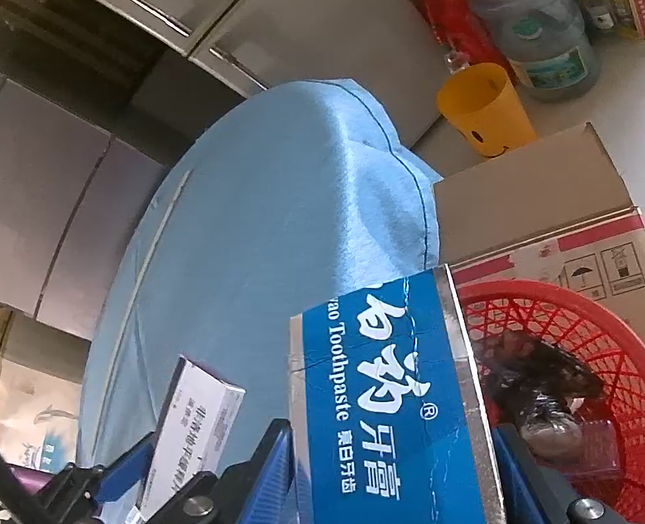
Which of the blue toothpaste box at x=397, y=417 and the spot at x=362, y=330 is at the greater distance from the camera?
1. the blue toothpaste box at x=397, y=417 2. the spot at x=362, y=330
2. the spot at x=362, y=330
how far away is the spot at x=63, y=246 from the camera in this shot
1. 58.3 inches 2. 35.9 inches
2. 35.9 inches
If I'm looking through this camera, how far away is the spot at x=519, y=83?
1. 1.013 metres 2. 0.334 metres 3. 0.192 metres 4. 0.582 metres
1. 1.013 metres
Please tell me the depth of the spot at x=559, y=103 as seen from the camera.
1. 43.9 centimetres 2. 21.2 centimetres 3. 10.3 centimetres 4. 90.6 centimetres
4. 90.6 centimetres
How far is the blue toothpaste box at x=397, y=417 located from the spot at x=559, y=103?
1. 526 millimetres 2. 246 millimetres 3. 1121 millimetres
3. 1121 millimetres
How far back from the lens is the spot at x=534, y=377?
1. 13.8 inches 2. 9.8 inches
2. 9.8 inches
